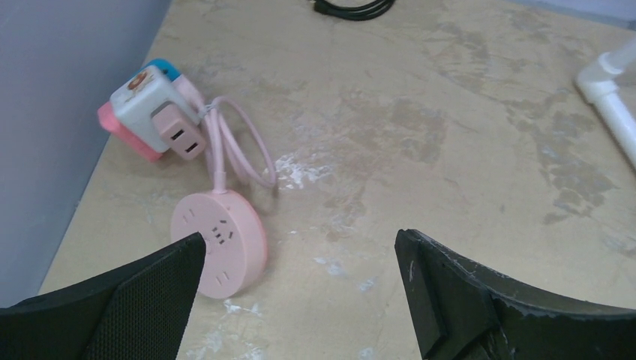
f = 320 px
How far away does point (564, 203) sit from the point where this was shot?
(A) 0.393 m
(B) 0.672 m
A
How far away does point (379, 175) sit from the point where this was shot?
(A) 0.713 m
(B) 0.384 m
B
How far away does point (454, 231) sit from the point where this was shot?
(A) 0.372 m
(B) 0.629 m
A
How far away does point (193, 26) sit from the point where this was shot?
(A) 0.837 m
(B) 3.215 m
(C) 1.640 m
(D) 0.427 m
D
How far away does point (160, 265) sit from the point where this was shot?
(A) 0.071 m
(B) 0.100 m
B
